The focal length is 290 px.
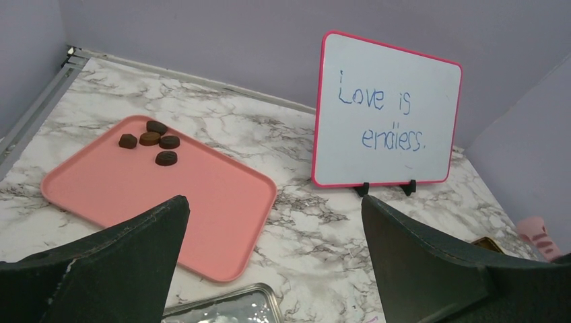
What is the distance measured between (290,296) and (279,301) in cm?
2.0

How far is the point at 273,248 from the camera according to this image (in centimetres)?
47.2

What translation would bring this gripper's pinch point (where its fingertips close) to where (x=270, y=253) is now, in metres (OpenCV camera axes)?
(-0.021, 0.122, 0.316)

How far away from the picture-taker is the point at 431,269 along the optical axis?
0.079 metres

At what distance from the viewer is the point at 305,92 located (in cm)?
78.5

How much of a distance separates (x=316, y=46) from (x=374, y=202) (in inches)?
25.24

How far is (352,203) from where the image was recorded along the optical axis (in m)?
0.615

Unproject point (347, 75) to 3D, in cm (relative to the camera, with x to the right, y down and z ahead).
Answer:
(11.5, -17.5, 57.0)

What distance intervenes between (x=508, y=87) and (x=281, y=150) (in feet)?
2.347

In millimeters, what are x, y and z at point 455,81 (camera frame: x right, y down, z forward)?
(413, -207, 714)

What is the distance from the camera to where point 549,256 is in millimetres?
734

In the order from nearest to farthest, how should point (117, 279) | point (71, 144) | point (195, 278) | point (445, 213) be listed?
point (117, 279), point (195, 278), point (71, 144), point (445, 213)

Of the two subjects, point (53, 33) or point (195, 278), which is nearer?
point (195, 278)

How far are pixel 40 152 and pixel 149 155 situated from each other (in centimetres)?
15.0

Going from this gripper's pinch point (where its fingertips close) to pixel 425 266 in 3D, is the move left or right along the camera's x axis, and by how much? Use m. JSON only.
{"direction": "right", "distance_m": 0.046}

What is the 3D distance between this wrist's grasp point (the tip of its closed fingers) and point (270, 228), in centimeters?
36.0

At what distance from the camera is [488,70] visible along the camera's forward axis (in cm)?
79.6

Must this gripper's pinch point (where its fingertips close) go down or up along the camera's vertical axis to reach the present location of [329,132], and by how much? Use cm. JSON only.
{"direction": "up", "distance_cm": 8.3}

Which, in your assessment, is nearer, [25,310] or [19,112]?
[25,310]

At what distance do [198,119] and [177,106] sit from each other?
0.177 ft

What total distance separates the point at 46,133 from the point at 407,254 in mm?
562

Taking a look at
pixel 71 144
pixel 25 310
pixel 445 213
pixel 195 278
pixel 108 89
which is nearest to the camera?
pixel 25 310

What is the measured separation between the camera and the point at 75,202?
0.402 meters

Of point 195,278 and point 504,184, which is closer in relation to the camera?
point 195,278

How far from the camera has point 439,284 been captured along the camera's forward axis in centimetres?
7.5

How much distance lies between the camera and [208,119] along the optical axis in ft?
2.033

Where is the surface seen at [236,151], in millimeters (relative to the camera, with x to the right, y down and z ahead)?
(-105, -27, 586)
